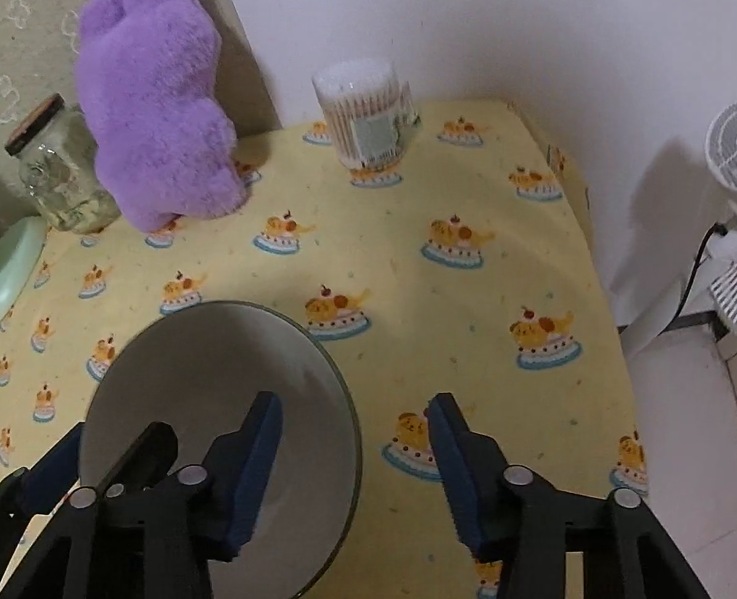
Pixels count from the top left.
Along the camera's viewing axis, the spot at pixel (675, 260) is 518 mm out.
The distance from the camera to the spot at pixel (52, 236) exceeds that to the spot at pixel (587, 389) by 165 mm.
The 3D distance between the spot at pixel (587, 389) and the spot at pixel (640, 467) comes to 54 mm.
